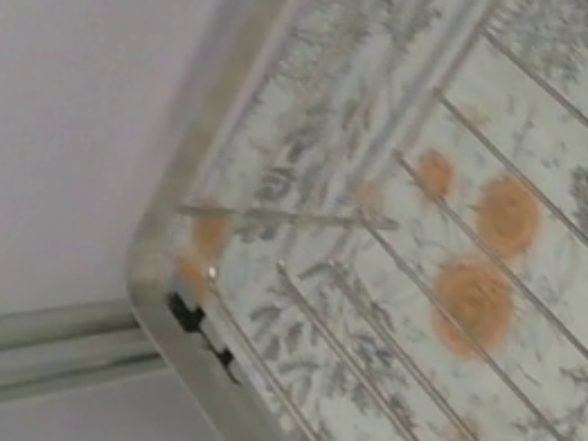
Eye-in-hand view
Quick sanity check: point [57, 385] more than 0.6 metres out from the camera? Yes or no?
no
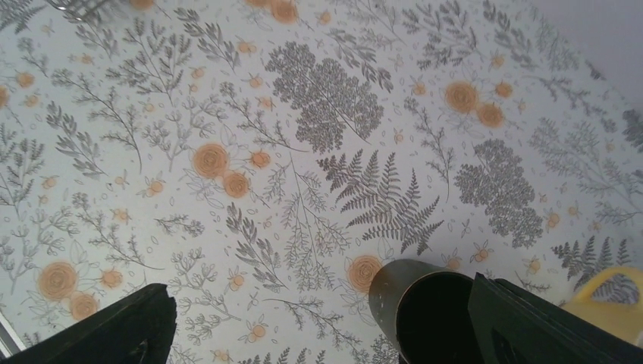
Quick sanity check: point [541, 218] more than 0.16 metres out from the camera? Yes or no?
yes
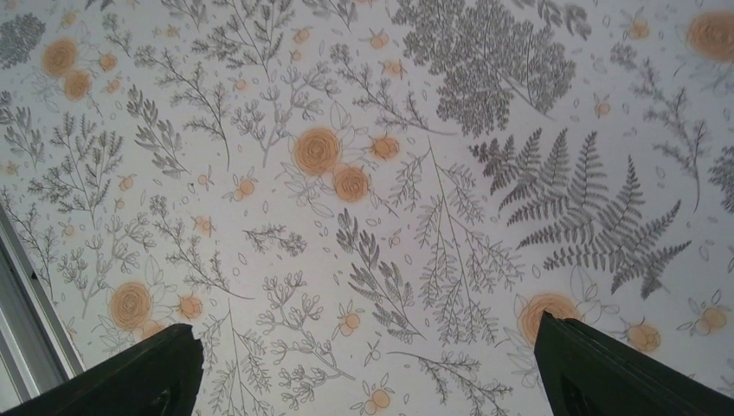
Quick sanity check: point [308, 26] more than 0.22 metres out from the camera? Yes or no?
yes
